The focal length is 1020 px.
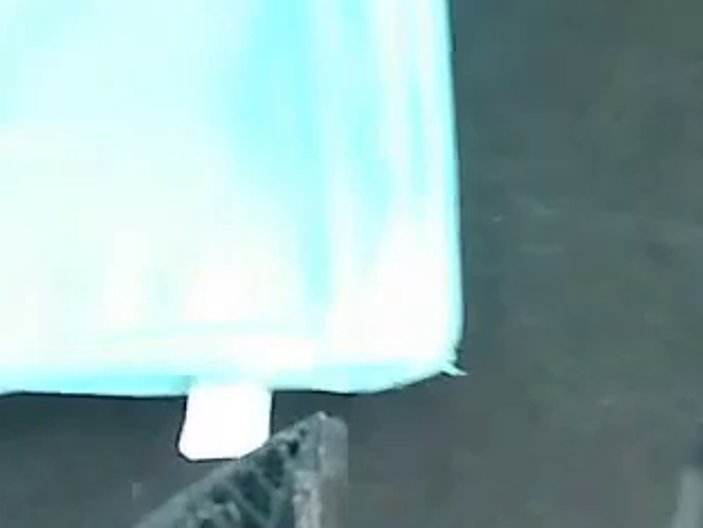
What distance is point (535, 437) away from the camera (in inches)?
8.25

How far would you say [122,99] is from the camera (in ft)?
0.635

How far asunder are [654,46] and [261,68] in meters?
0.077

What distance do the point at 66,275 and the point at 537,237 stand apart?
0.303 feet

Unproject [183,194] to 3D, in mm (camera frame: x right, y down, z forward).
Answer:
(-31, -13, 189)

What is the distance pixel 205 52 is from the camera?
7.74 inches

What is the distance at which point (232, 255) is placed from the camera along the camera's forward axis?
19.0cm

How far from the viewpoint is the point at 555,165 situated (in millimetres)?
203

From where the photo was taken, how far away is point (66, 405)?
0.219 metres

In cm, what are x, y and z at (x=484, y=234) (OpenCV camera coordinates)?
(2.7, -0.6, 20.6)

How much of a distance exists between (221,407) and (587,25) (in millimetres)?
107

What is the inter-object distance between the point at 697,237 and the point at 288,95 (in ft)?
0.280

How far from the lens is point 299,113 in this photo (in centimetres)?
19.1

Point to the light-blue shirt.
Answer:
(48, 79)

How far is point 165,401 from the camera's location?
0.217m
